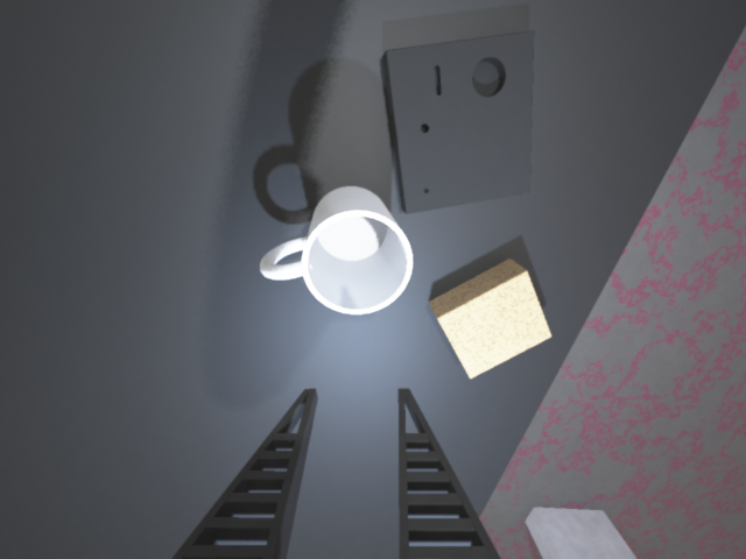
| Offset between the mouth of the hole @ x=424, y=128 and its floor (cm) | 1.2 |
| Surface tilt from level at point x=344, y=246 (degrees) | 0 |
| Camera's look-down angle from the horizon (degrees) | 66 |
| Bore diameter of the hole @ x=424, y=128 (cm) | 0.7 |
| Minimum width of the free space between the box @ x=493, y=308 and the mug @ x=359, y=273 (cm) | 7.7 |
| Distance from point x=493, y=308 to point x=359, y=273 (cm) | 13.5 |
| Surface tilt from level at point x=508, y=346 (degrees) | 0 |
